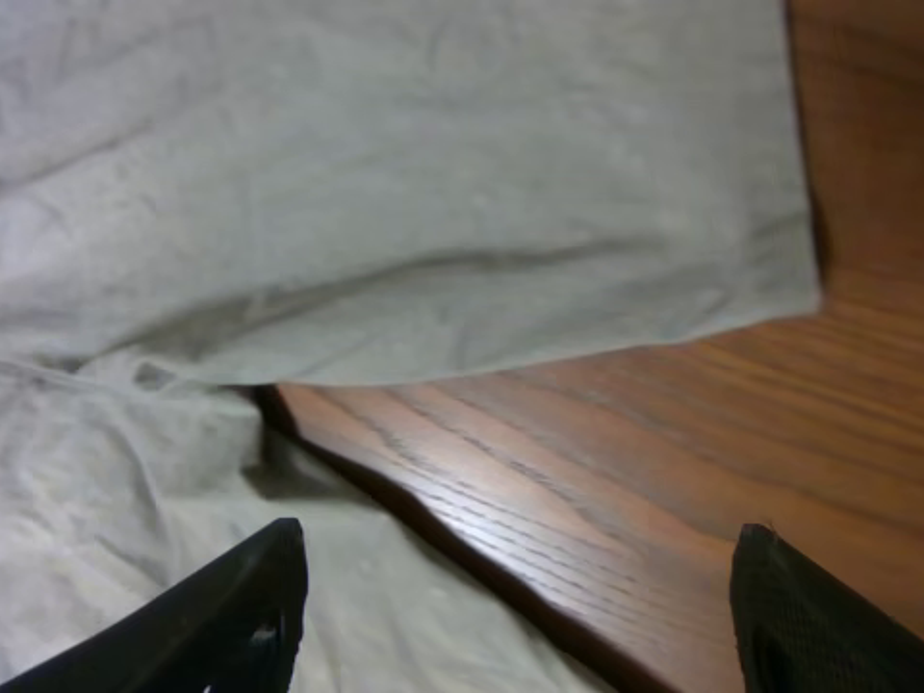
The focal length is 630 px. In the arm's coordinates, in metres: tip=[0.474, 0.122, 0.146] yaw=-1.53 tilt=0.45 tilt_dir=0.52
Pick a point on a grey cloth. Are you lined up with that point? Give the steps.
Grey cloth: pixel (253, 191)
Spot straight below the gripper: (607, 419)
Gap right in the picture ≈ -0.157 m
Gap up in the picture ≈ 0.095 m
Picture right, in the arm's axes = (cos(yaw), sin(yaw)) = (cos(-1.53), sin(-1.53)) = (0.041, -0.999)
Picture up, in the arm's axes = (-sin(yaw), cos(yaw)) = (0.999, 0.041)
Move = gap right × picture right + gap up × picture up = -0.157 × (0.041, -0.999) + 0.095 × (0.999, 0.041) = (0.088, 0.161) m
New position = tip + move = (0.474, 0.122) + (0.088, 0.161) = (0.562, 0.283) m
Distance to move = √(0.088² + 0.161²) = 0.183 m
Lined up (within 0.02 m)? 0.183 ≥ 0.02, so no
